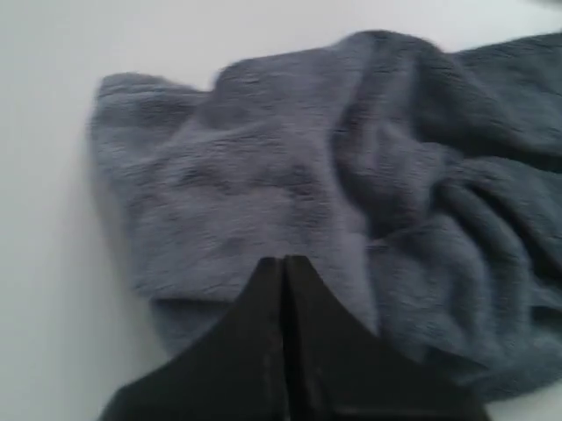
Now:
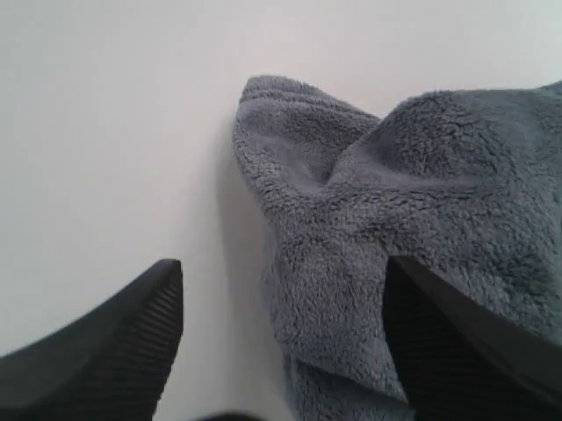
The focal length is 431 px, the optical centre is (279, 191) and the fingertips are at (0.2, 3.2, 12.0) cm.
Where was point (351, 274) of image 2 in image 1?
[177, 217]
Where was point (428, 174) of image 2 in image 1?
[235, 125]
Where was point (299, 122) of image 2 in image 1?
[148, 109]
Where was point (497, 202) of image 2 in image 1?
[274, 134]
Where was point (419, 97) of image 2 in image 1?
[224, 67]
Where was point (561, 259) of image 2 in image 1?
[322, 165]
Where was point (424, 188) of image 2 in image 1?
[227, 136]
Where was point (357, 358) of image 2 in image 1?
[190, 279]
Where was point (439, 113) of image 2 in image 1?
[240, 77]
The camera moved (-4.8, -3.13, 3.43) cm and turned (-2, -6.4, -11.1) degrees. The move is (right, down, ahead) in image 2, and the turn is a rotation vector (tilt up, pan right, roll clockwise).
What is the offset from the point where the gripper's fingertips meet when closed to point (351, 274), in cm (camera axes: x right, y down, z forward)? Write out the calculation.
Match in image 1: (177, 217)
Lens distortion: small
Without the rotation = (177, 217) rotated by (2, 6.4, 11.1) degrees = (225, 187)
Parallax in x = 225 - 351 = -126 px
Pixels from centre = 225 - 279 = -54 px
Depth = (focal length × move right - pixels from centre × move ahead) / parallax = (431 × (-4.8) - (-54) × 3.43) / (-126) = (-2068.8 - (-185.22)) / (-126) = -1883.58 / (-126) = 14.9 cm
Right of the camera = (x - centre x) × depth / focal length = (351 - 279) × 14.9 / 431 = 2.5 cm
Down from the camera = (y - centre y) × depth / focal length = (274 - 191) × 14.9 / 431 = 2.9 cm
From the fingertips = (right, down, depth) - fingertips = (2.5, 2.9, 14.9) - (0.2, 3.2, 12.0) = (2.3, -0.3, 2.9) cm
Would the fingertips close on that exact spot? no
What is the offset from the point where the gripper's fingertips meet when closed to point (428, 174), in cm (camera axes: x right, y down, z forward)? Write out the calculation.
Match in image 1: (235, 125)
Lens distortion: small
Without the rotation = (235, 125) rotated by (2, 6.4, 11.1) degrees = (298, 107)
Parallax in x = 298 - 428 = -130 px
Pixels from centre = 298 - 279 = 19 px
Depth = (focal length × move right - pixels from centre × move ahead) / parallax = (431 × (-4.8) - 19 × 3.43) / (-130) = (-2068.8 - 65.17) / (-130) = -2133.97 / (-130) = 16.4 cm
Right of the camera = (x - centre x) × depth / focal length = (428 - 279) × 16.4 / 431 = 5.7 cm
Down from the camera = (y - centre y) × depth / focal length = (174 - 191) × 16.4 / 431 = -0.6 cm
From the fingertips = (right, down, depth) - fingertips = (5.7, -0.6, 16.4) - (0.2, 3.2, 12.0) = (5.5, -3.8, 4.4) cm
Would the fingertips close on that exact spot? no
